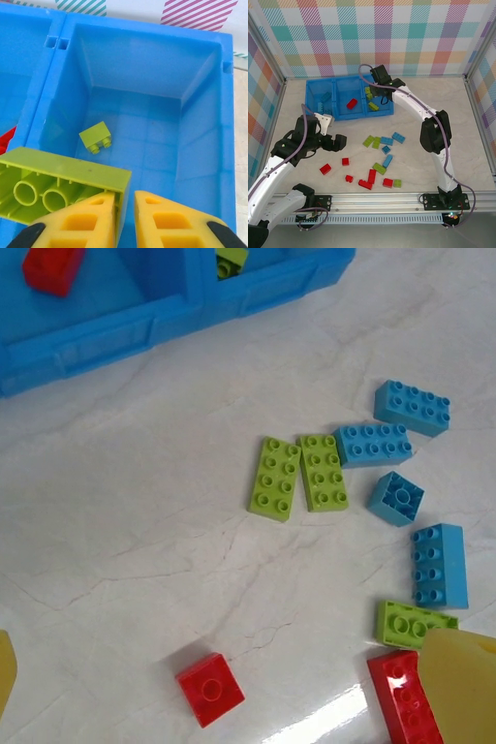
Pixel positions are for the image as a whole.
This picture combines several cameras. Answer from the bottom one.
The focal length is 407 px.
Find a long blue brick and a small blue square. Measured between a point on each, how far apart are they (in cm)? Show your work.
Long blue brick: pixel (438, 564), depth ≈ 30.7 cm
Small blue square: pixel (396, 498), depth ≈ 32.1 cm
Gap in the image plane ≈ 5.7 cm
Depth gap = 32.1 − 30.7 = 1.4 cm
Total distance = √(gap in the image plane² + depth gap²) = √(5.7² + 1.4²) = 5.9 cm
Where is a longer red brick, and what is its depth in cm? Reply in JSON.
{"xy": [400, 702], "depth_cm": 27.7}
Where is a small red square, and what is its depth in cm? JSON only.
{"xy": [210, 689], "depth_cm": 25.0}
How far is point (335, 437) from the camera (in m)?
0.340
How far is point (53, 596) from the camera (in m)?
0.266
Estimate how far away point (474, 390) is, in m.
0.407
